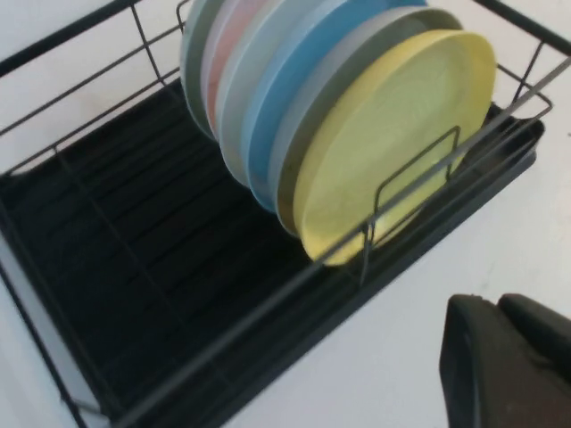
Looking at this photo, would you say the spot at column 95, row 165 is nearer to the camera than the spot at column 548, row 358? Nope.
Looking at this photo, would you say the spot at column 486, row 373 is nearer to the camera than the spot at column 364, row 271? Yep.
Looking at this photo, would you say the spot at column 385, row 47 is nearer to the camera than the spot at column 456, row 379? Nope.
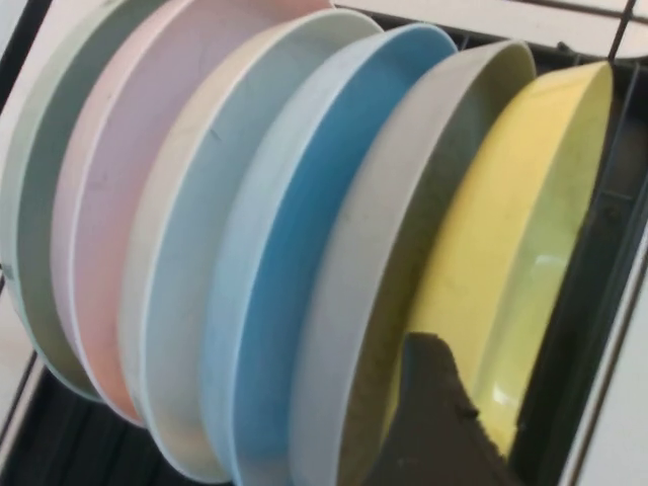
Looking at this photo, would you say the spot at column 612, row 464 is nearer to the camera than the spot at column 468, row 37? Yep.
